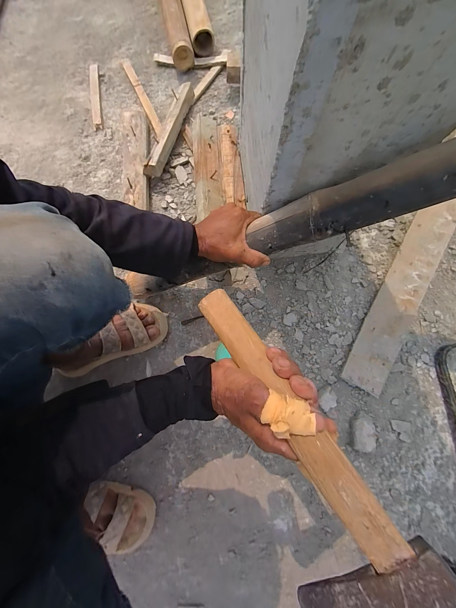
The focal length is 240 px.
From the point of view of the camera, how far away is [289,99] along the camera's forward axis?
216 mm

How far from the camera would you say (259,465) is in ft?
1.645

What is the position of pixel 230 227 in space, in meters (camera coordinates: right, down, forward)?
(0.004, -0.117, 0.364)

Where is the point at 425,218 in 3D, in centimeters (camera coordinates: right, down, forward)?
(44.4, -19.3, 53.8)

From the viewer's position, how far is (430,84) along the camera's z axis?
0.217 meters

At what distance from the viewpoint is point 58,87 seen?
2.331 ft

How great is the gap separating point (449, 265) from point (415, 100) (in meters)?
0.504

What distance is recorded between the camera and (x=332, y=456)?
0.713 ft

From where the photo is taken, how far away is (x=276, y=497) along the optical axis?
1.602ft

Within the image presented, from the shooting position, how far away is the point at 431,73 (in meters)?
0.208

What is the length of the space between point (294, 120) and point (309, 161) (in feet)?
0.211

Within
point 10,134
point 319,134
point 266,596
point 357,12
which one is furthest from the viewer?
point 10,134

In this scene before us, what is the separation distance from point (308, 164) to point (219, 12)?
0.883 meters

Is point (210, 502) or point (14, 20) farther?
point (14, 20)

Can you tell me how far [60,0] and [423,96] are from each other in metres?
1.201

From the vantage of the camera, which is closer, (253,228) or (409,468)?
(253,228)

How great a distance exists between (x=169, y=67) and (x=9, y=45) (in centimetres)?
50.5

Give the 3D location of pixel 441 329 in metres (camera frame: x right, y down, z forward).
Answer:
(0.486, 0.057, 0.542)

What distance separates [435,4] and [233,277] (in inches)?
17.68

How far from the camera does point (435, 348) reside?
21.07 inches

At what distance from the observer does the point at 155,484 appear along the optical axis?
0.506 meters

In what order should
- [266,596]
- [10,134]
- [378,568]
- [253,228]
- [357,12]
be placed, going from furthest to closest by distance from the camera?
1. [10,134]
2. [266,596]
3. [253,228]
4. [378,568]
5. [357,12]

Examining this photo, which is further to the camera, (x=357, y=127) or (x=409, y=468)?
(x=409, y=468)
